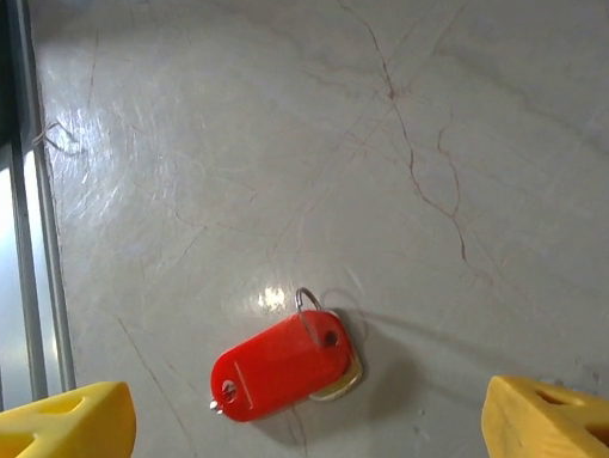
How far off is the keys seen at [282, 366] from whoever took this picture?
13.5 centimetres
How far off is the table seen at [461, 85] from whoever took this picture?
12.9 centimetres
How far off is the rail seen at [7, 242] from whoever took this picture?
21.3 centimetres
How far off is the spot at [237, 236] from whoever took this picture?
15.6 centimetres
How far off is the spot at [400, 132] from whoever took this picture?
13.5 centimetres
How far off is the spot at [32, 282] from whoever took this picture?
20.1 centimetres
